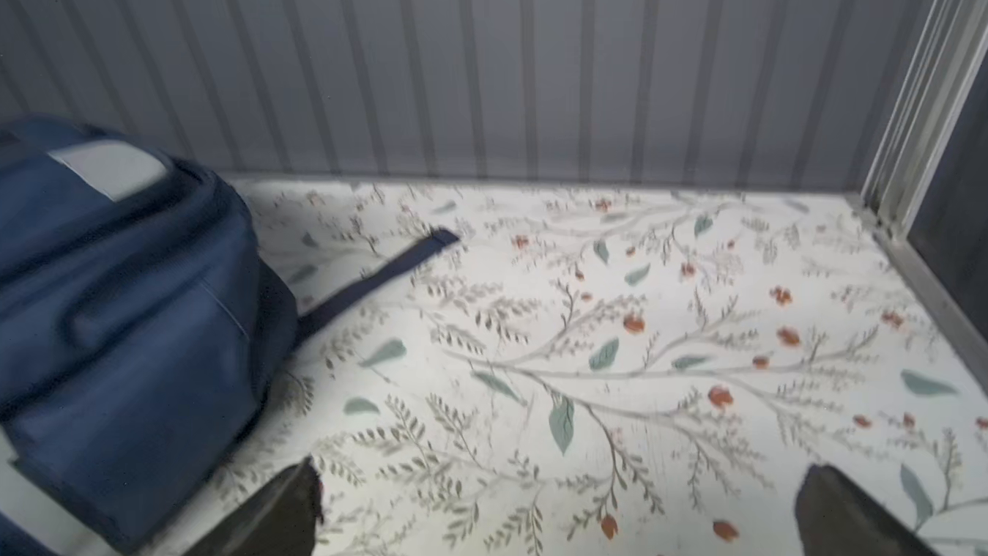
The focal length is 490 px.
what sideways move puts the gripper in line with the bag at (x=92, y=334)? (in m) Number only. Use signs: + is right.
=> -0.201
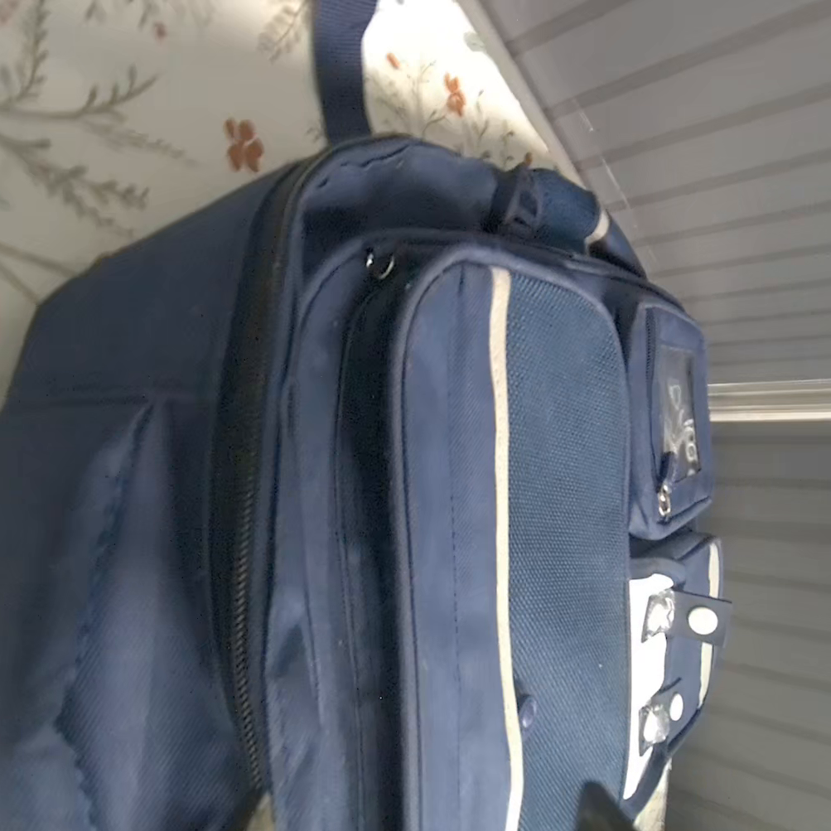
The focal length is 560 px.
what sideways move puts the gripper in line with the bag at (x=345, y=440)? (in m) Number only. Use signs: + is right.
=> -0.015
